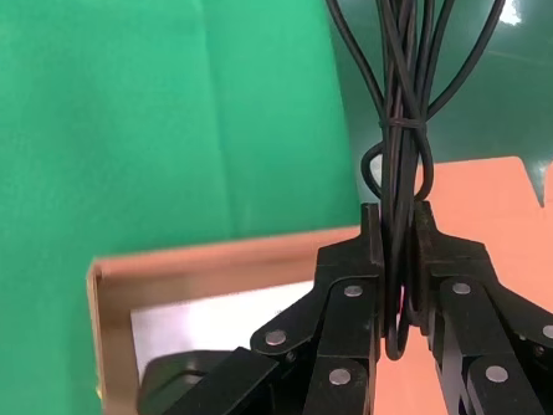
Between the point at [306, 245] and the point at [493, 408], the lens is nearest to the point at [493, 408].
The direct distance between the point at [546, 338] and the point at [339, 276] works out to 0.046 metres.
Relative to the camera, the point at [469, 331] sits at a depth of 0.096 metres.
